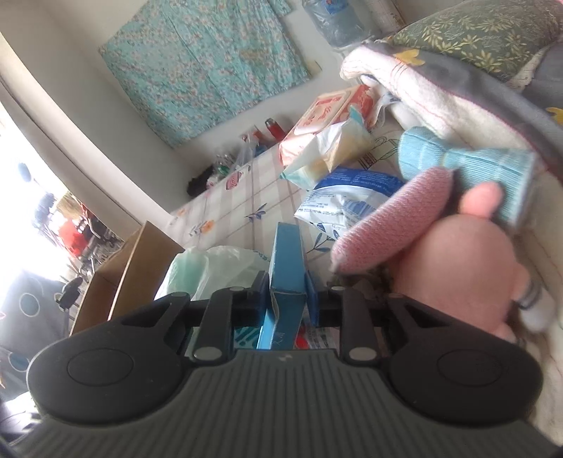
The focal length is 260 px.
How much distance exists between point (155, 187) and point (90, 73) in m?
1.12

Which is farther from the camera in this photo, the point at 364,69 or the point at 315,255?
the point at 364,69

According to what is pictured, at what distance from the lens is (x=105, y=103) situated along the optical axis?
1467mm

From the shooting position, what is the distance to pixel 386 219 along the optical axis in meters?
0.15

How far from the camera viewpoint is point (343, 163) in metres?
0.33

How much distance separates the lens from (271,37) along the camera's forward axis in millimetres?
1458

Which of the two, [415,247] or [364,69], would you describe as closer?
[415,247]

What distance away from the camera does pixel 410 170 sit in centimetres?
21.8

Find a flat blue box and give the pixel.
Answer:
(285, 268)

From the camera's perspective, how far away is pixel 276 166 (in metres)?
0.53

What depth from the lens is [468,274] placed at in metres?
0.12

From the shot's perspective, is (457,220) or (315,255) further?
(315,255)

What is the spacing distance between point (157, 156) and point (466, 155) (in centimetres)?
202.1

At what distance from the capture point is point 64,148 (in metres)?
1.28

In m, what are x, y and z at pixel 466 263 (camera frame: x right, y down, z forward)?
(0.099, 0.026, 0.120)

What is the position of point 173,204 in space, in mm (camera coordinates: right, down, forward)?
(-811, -88, 1774)

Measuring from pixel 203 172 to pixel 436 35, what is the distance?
186.7cm

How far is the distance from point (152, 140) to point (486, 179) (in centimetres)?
212.2

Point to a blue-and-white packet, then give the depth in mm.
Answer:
[345,201], 266 mm

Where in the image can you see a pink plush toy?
(450,264)
